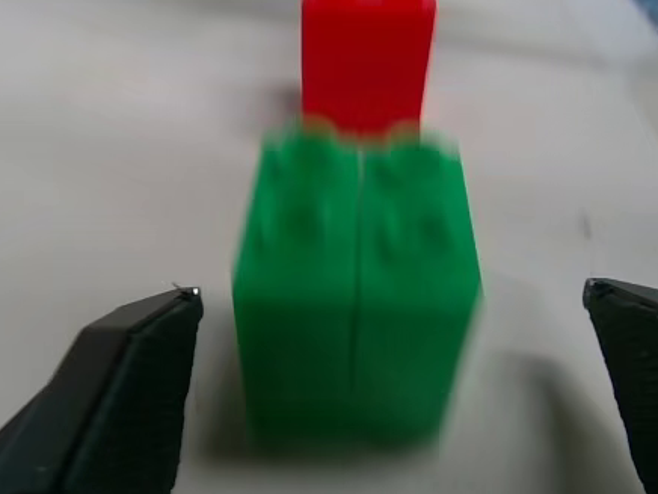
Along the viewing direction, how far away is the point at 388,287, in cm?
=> approximately 7.6 centimeters
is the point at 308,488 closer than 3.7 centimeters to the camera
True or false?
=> false
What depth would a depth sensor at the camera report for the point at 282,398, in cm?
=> approximately 8.6 centimeters
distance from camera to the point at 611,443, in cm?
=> approximately 9.6 centimeters
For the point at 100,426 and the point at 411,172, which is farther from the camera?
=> the point at 411,172
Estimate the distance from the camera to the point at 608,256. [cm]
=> approximately 12.9 centimeters
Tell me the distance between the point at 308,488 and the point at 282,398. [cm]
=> approximately 1.6 centimeters
